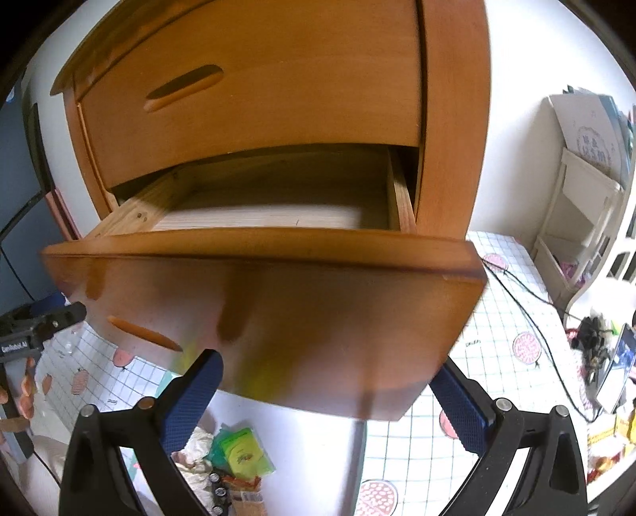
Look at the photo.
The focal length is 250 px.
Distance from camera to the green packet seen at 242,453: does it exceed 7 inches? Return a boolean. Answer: true
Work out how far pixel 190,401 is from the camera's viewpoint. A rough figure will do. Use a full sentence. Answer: From the viewpoint of this photo, pixel 190,401 is 0.08 metres away.
